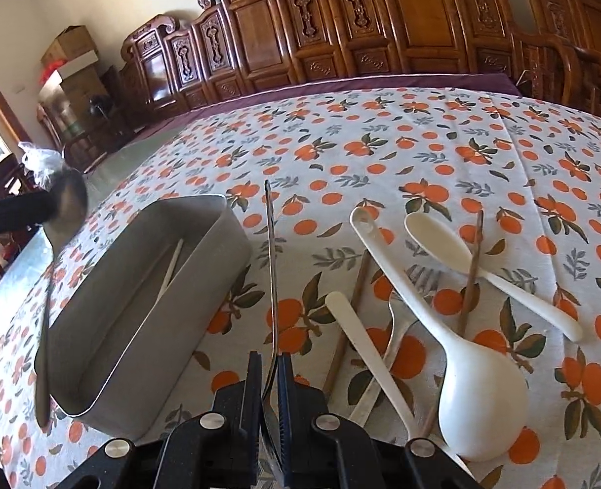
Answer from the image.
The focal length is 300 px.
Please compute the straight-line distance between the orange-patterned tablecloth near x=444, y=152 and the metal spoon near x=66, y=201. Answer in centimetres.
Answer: 35.4
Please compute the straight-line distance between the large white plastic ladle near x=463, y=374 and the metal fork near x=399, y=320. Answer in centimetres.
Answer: 6.3
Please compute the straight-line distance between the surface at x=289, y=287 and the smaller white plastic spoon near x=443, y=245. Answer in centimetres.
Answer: 12.0
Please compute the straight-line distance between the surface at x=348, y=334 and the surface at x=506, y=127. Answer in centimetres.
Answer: 37.8
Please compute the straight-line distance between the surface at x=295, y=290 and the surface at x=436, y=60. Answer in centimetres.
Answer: 113.2
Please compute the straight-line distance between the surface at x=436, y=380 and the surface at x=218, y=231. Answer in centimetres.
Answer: 18.0
